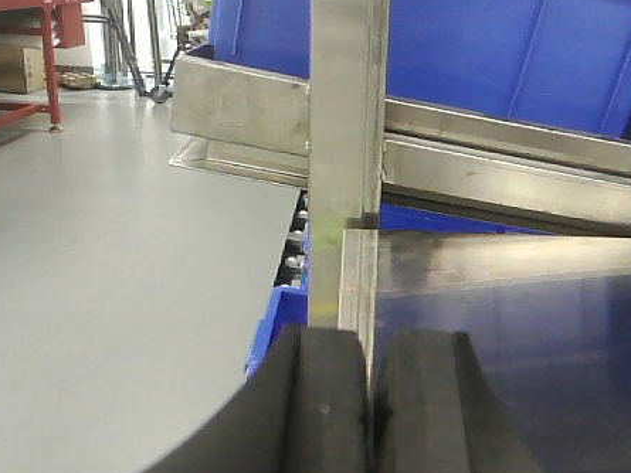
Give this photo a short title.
Metal frame and blue panels indoors
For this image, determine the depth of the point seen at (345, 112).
559mm.
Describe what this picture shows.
A gripper's dark fingers reach in from the bottom edge towards a shiny metal frame with blue panels, beside a grey floor with a red metal stand in the far left background.
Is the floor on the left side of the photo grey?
Yes, it is grey.
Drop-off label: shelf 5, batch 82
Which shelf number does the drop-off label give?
Shelf 5
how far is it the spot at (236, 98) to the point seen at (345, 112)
109mm.
